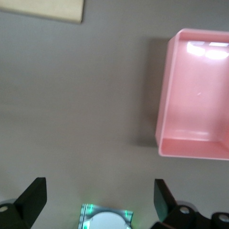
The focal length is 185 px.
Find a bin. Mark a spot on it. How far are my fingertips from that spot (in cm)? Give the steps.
Where the fingertips would meet: pixel (102, 182), depth: about 16.4 cm
Bin: pixel (165, 109), depth: about 47.7 cm
Ahead = object depth - fingertip depth = 47.7 - 16.4 = 31.3 cm
Right of the fingertips: about 14.4 cm
Down from the fingertips: about -7.5 cm
Distance = sqrt(ahead^2 + right^2 + down^2) = sqrt(31.3^2 + 14.4^2 + (-7.5)^2) = 35.3 cm
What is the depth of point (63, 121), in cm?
58.6
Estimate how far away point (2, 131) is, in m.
0.600
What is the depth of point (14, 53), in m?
0.524
